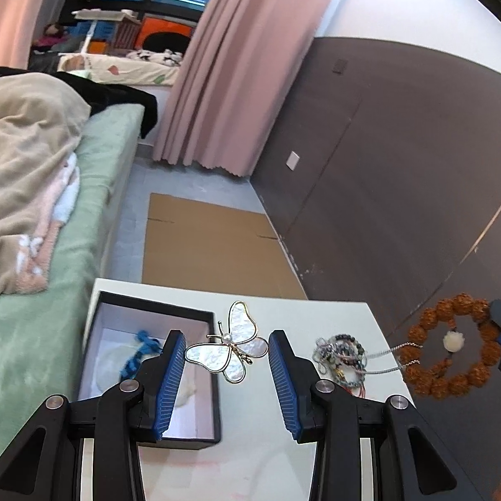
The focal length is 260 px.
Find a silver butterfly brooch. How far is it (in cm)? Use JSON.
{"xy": [240, 344], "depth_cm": 12.6}
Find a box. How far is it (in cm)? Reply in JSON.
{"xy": [119, 318], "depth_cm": 22.5}
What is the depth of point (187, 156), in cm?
149.4
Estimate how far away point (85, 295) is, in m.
0.285
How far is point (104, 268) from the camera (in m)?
0.526
